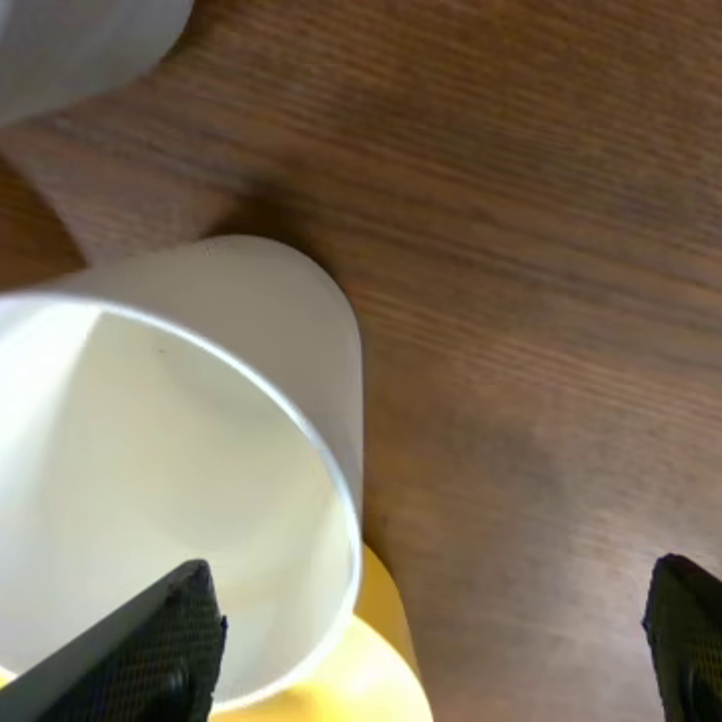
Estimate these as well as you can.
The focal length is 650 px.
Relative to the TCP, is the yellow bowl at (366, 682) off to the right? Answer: No
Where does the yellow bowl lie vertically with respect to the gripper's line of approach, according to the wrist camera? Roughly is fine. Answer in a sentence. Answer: On the wrist cam picture, the yellow bowl is away from where the fingers aim, vertically, by 4 inches down.
